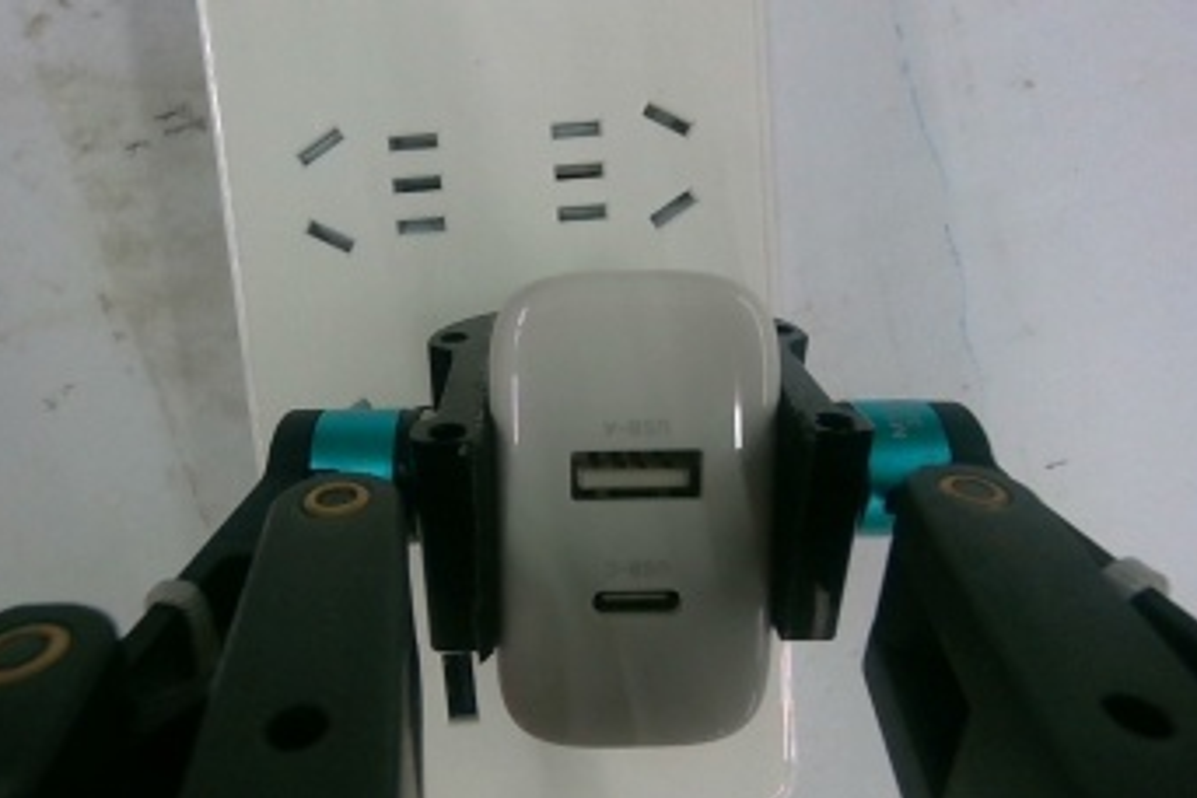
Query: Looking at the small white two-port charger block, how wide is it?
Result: 1.3 inches, roughly.
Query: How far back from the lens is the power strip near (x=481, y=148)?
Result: 4.4 inches, roughly.
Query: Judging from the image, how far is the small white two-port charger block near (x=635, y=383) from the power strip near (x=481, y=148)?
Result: 1.8 inches or so.
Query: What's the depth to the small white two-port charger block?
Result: Around 3.6 inches.
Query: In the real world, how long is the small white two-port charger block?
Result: About 2.3 inches.
